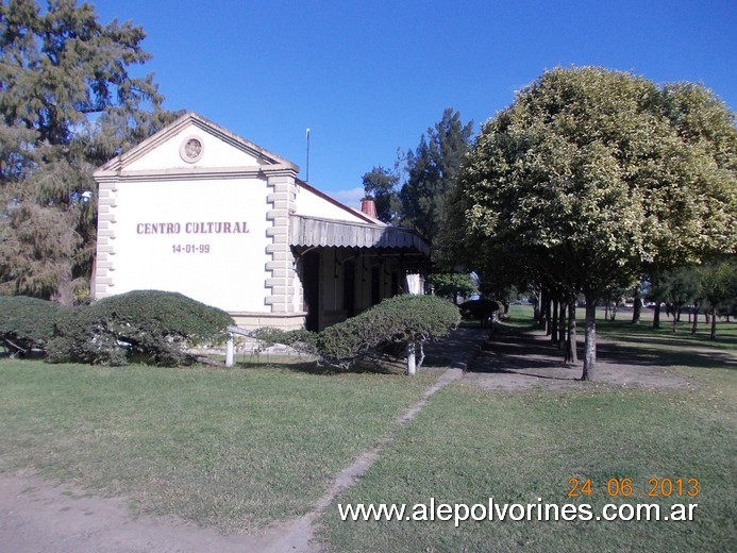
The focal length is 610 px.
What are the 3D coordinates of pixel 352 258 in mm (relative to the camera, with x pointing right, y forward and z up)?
(-541, 20766, 595)

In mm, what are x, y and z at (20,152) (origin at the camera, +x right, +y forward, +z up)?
(-14418, 25406, 5137)

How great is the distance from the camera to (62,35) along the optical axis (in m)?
27.9

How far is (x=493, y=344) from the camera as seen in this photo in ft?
76.0

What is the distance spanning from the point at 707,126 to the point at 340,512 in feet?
34.9

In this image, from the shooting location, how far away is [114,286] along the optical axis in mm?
17781

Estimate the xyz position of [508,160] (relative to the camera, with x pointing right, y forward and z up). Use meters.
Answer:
(2.61, 11.41, 2.17)

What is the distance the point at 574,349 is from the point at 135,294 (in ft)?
35.0

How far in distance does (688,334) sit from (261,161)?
30.8 meters

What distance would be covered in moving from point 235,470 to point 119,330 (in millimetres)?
8150

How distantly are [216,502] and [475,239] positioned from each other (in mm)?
8509

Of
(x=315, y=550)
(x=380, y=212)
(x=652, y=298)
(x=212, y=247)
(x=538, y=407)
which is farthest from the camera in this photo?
(x=380, y=212)

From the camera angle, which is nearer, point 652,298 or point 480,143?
point 480,143

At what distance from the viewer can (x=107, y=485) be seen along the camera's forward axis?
18.1 ft

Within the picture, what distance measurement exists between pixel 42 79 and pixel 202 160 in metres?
13.6

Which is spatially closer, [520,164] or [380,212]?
[520,164]

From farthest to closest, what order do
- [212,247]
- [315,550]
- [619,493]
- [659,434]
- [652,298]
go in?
1. [652,298]
2. [212,247]
3. [659,434]
4. [619,493]
5. [315,550]

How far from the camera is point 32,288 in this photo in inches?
963

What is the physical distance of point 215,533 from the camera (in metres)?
4.47

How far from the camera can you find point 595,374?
12.1 metres

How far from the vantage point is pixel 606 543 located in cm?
422

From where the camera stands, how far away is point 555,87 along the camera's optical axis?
1195 centimetres
